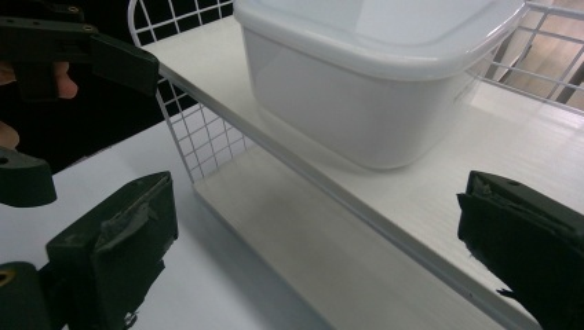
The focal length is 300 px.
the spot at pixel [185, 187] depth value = 41.4 cm
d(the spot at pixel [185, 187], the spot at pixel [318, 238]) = 20.0 cm
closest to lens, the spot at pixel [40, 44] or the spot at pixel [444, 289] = the spot at pixel [40, 44]
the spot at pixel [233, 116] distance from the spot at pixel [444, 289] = 26.4 cm
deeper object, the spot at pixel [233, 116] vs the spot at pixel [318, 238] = the spot at pixel [318, 238]
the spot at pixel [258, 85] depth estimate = 18.1 cm
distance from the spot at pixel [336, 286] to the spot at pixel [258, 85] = 21.9 cm
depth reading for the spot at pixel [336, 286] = 30.2 cm
